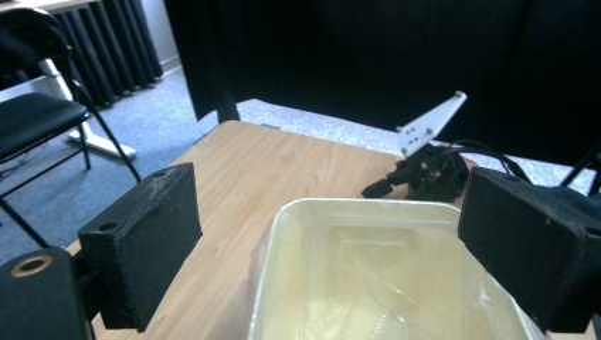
For this image, determine the depth of the spot at (349, 44). A rough figure will do.
~1115 mm
What's farther from the viewpoint: the spot at (105, 285) or the spot at (536, 65)?
the spot at (536, 65)
the camera and the spot at (433, 65) less than 1500 mm apart? Return a boolean.
true
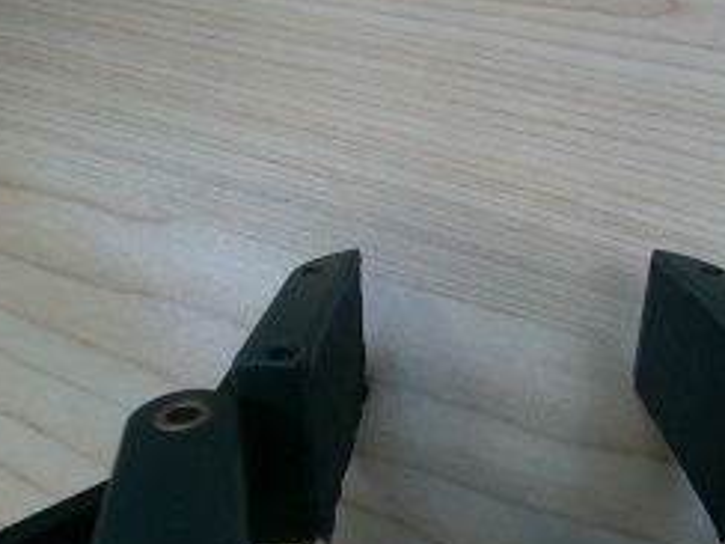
For this image, determine the depth of the spot at (277, 423). A rough figure will do.
~70 mm
What's farther from the viewpoint: the spot at (569, 54) or the spot at (539, 355)?
the spot at (569, 54)
the camera and the spot at (254, 319) less than 52 mm apart? Return a boolean.
false
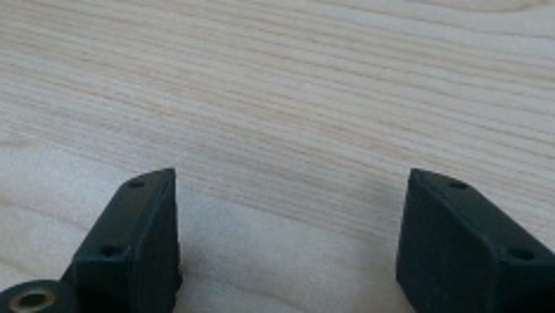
For this image, determine the depth of the spot at (46, 295). A rough figure will do.
~61 mm
What's farther from the viewpoint: the spot at (8, 93) or the spot at (511, 257)?
the spot at (8, 93)
the camera and the spot at (254, 155) less than 200 mm apart? Return a boolean.
true
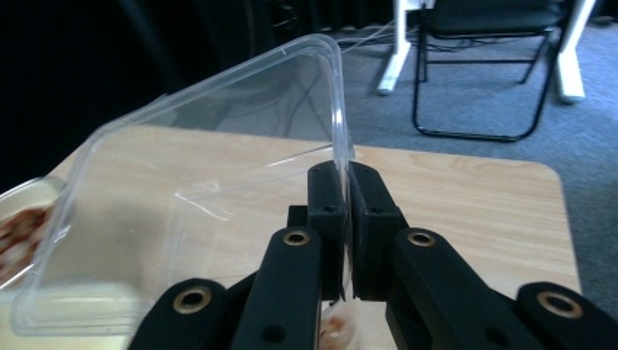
For this image, determine the depth of the spot at (222, 304). A rough figure will do.
~56 mm
What's farther from the viewpoint: the spot at (583, 197) or the spot at (235, 18)?
the spot at (235, 18)
the camera and the spot at (503, 201) less than 500 mm apart? Return a boolean.
true
